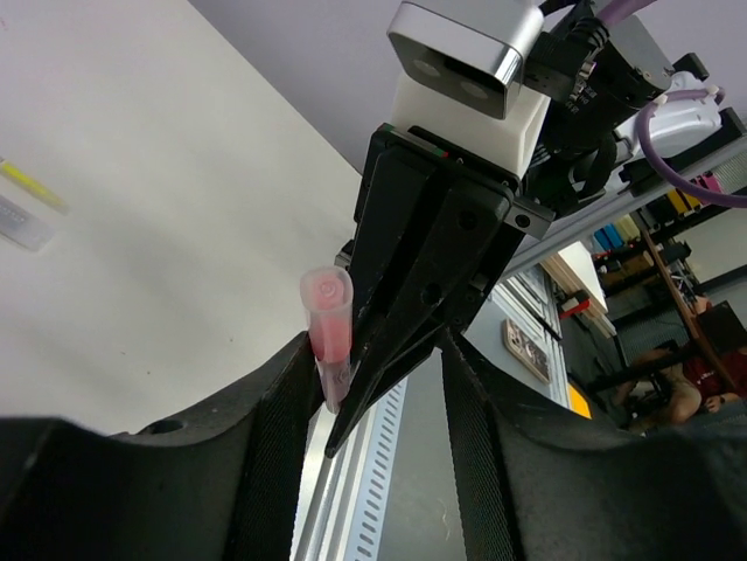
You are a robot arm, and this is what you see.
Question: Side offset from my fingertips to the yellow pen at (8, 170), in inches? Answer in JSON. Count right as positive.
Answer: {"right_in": -11.2}

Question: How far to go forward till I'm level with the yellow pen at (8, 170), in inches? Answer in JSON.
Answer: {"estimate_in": 8.2}

